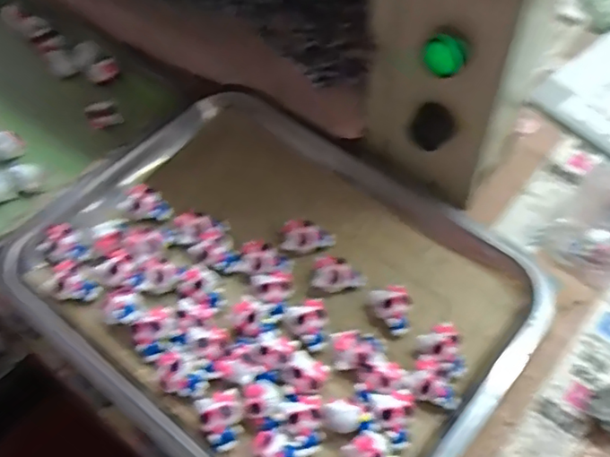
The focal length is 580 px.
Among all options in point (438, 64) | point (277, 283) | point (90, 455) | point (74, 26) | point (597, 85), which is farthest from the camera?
point (90, 455)

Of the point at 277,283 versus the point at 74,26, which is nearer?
the point at 277,283

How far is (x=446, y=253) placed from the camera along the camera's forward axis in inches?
17.30

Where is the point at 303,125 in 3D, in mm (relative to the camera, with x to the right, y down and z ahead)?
(-1, -93, 537)

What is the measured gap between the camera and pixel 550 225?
44.8 cm

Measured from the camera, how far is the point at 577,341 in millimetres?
396

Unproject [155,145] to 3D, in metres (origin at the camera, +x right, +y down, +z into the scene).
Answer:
(-0.124, -0.069, 0.502)

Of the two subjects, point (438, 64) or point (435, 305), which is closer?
point (438, 64)

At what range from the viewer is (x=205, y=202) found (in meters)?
0.486

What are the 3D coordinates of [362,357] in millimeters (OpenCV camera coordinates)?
(39, 86, 382)

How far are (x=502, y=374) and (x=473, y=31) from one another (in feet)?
0.703

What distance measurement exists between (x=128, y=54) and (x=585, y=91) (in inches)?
16.61

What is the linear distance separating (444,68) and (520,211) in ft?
0.532

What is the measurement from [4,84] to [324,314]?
0.422m

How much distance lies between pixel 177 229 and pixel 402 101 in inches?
7.65

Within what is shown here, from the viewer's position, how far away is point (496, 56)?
1.141ft

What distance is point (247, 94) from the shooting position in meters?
0.532

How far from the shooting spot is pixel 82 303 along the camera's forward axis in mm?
434

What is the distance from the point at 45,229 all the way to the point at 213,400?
0.195 metres

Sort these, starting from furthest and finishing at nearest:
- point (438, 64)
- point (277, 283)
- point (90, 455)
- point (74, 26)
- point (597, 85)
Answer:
point (90, 455)
point (74, 26)
point (597, 85)
point (277, 283)
point (438, 64)

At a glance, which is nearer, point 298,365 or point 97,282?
point 298,365

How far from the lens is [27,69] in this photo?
0.606m

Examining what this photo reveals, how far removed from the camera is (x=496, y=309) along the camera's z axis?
411mm
